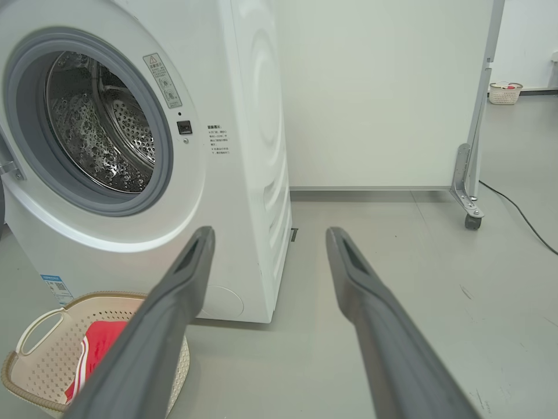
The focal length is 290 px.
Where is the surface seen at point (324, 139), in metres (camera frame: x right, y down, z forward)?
(0.162, -0.261, 1.103)

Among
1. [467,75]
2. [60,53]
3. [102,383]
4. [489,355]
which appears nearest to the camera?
[102,383]

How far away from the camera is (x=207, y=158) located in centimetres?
47.4

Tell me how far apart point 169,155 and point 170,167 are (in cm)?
2.4

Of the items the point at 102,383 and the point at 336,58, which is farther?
the point at 336,58

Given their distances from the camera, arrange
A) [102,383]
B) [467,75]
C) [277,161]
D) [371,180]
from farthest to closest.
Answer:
[371,180] → [467,75] → [277,161] → [102,383]

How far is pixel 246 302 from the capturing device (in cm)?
63.2

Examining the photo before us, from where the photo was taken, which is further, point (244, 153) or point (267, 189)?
point (267, 189)

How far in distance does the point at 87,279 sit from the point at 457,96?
1.234 m

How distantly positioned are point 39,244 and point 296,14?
0.990 meters

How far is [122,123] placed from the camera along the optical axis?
2.707 feet

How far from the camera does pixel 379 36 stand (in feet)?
3.068

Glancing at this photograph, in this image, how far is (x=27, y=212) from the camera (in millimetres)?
586

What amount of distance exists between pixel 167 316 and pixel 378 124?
1.101 metres

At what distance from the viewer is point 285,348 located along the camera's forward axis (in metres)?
0.630

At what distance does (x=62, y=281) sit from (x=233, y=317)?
463 mm

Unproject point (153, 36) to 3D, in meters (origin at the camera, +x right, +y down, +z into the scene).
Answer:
(-0.181, -0.249, 0.408)

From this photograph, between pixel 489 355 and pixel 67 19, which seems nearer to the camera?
pixel 67 19

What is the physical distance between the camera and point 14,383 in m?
0.410

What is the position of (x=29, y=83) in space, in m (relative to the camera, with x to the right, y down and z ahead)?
(-0.470, -0.239, 0.502)

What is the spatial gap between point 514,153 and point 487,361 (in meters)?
1.435

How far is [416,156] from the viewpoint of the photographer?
1087 millimetres

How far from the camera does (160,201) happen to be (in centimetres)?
55.1
